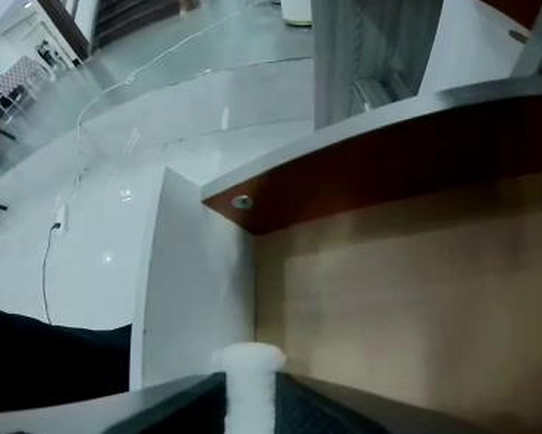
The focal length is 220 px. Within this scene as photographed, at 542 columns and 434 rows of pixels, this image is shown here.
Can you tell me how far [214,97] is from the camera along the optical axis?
0.941 meters

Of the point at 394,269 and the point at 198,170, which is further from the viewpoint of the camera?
the point at 198,170

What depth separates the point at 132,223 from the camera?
0.867 meters

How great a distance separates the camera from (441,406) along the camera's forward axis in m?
0.075

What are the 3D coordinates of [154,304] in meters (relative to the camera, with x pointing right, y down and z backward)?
(-0.055, 0.040, -0.090)

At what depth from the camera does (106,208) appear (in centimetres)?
92.6

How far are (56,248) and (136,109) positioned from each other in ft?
2.647

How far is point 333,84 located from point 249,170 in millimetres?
753

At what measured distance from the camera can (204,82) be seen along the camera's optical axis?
2.875 ft

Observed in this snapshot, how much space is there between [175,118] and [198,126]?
0.121 meters

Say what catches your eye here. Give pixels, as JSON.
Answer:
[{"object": "small white cylinder", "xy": [252, 421]}, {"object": "open desk drawer", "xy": [440, 302]}]

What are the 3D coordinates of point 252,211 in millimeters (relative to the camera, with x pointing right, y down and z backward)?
(-12, -4, -146)

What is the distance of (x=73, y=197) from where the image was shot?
997 millimetres

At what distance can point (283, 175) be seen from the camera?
116mm

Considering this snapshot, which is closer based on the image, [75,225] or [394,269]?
[394,269]

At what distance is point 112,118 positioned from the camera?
0.935m

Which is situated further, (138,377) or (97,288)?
(97,288)

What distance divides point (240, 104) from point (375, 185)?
101.3 cm
